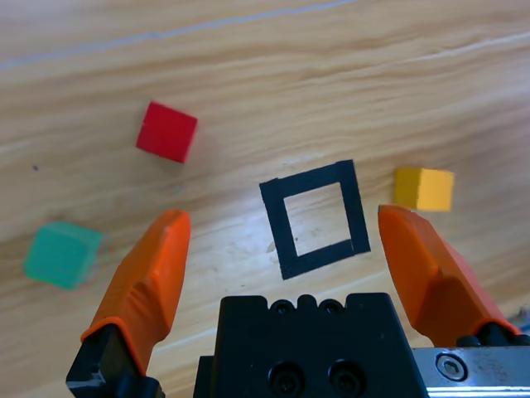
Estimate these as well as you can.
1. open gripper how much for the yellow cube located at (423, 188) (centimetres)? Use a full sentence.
For the yellow cube located at (423, 188), the width is 4.0 cm.
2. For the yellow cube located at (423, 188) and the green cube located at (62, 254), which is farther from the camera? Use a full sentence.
Of the yellow cube located at (423, 188) and the green cube located at (62, 254), the one with the larger depth is the yellow cube.
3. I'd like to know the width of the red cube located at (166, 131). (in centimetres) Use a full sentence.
The real-world width of the red cube located at (166, 131) is close to 4.1 cm.
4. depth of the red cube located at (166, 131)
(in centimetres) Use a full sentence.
Along the camera's viewing axis, the red cube located at (166, 131) is 26.2 cm out.
